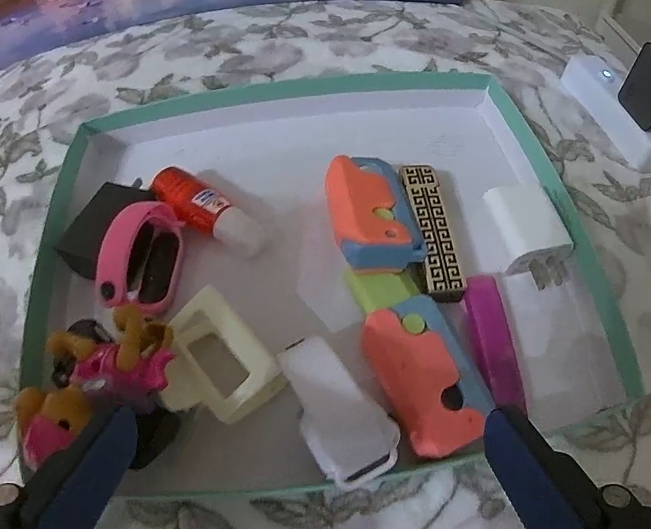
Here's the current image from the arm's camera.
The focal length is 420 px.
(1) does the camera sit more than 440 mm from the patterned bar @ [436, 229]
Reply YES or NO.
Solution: NO
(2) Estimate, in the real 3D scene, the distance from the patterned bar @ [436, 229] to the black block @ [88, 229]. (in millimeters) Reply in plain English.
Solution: The black block @ [88, 229] lies at a distance from the patterned bar @ [436, 229] of about 182 mm.
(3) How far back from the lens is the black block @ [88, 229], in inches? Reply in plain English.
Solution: From where the picture was taken, the black block @ [88, 229] is about 7.7 in away.
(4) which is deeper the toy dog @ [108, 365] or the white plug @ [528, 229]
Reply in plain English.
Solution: Looking at the toy dog @ [108, 365] and the white plug @ [528, 229], the one further back is the white plug.
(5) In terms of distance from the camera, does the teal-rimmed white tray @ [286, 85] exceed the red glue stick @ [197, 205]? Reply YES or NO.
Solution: YES
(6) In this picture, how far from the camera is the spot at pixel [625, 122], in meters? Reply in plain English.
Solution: In this image, the depth of the spot at pixel [625, 122] is roughly 0.263 m.
